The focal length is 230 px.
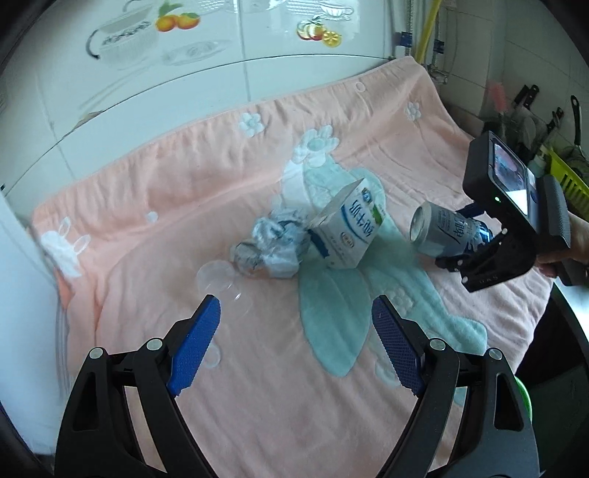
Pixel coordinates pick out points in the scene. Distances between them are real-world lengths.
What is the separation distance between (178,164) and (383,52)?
1.617 ft

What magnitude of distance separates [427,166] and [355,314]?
0.39 meters

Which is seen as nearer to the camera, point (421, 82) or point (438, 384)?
point (438, 384)

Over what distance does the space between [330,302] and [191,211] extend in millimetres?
263

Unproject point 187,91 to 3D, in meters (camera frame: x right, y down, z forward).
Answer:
(-0.161, -0.217, 0.256)

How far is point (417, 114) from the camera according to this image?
40.8 centimetres

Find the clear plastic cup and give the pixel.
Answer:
(221, 282)

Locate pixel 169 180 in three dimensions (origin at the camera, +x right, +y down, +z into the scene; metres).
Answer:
(-0.190, -0.085, 0.293)

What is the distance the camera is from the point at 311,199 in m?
0.37

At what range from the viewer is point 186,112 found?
0.911ft

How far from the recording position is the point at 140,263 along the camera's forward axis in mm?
284

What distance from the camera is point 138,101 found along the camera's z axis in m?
0.22

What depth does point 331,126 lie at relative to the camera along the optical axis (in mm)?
382

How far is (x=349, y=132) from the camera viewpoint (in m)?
0.41

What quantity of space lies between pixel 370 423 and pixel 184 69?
48.5cm

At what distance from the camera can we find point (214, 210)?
35.6 centimetres

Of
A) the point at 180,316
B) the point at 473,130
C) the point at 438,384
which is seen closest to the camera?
the point at 438,384
